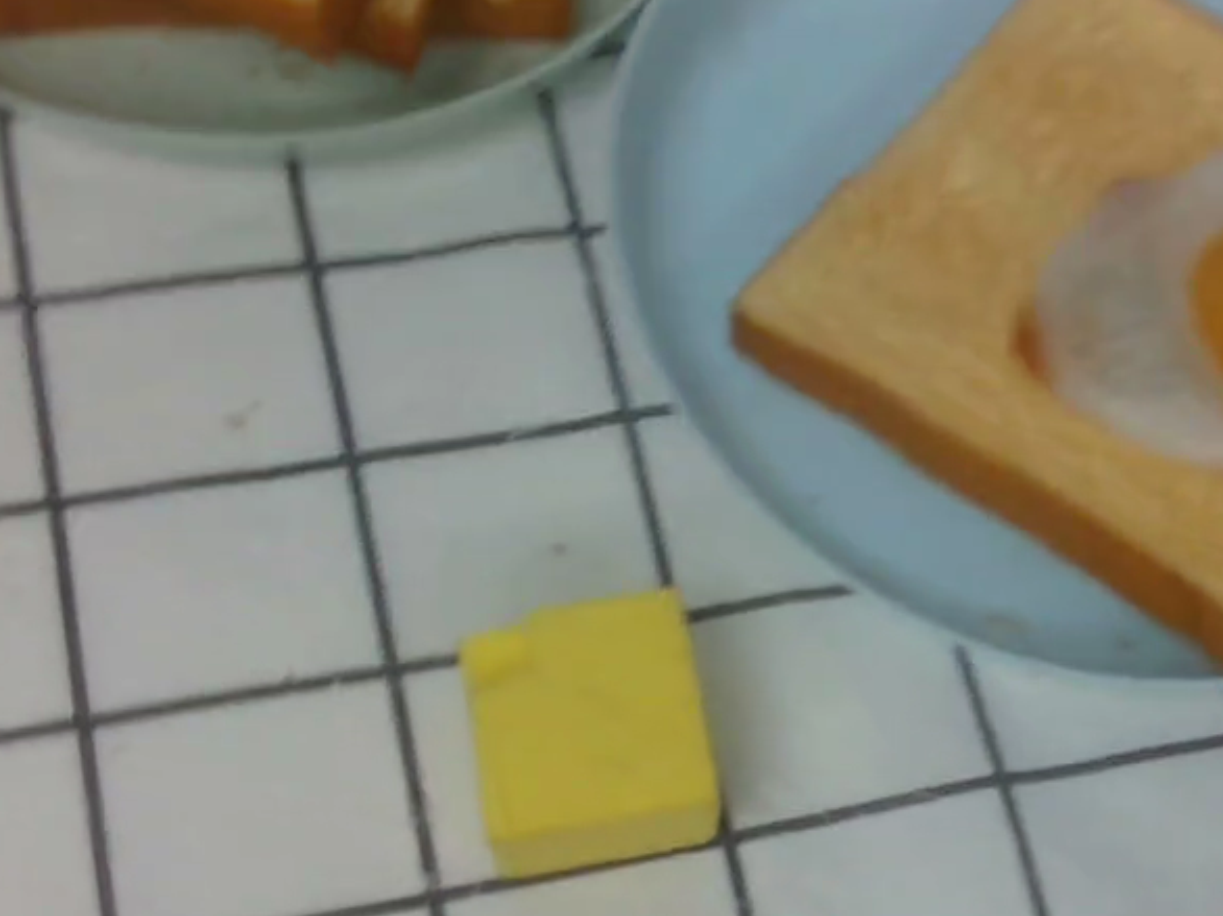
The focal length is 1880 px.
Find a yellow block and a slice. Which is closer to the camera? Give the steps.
Yellow block: pixel (581, 681), depth ≈ 28.8 cm
Slice: pixel (1109, 86), depth ≈ 36.1 cm
Comparison: 28.8 < 36.1
Closer to the camera: yellow block
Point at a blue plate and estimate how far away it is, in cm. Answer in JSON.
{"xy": [831, 3], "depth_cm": 38.3}
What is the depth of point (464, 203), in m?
0.36
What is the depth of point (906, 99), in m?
0.38
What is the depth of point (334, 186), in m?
0.35
